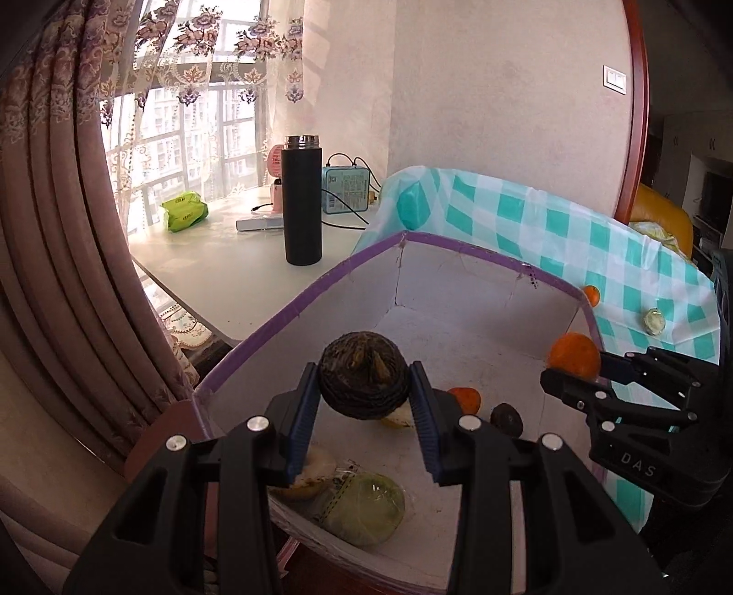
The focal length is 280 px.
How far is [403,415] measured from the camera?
24.0cm

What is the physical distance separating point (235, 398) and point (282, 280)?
27.5 cm

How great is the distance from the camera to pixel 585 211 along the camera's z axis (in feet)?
1.523

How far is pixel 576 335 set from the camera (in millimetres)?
150

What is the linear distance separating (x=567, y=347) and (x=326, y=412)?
8.89 inches

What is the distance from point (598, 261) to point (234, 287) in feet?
2.341

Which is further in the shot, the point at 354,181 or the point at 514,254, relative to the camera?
the point at 354,181

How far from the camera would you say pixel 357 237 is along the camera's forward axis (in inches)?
23.38

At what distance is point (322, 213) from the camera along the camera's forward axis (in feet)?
2.378

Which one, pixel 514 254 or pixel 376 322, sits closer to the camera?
pixel 376 322

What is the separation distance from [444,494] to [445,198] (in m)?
0.457

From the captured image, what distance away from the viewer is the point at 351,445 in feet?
0.791

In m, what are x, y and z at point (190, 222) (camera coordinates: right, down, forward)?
(-0.475, -0.214, 0.642)

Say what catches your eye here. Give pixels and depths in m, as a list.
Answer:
- green packet (185, 211): 0.624 m
- dark scaly fruit (363, 380): 0.108 m
- black flask (302, 201): 0.418 m
- white table (220, 270): 0.456 m

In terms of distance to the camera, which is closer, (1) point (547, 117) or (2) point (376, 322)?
(2) point (376, 322)

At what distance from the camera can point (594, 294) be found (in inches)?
16.56

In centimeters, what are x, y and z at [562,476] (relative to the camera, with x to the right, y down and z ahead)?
(5.0, 4.4, 4.8)

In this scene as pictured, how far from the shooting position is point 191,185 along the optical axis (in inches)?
35.19
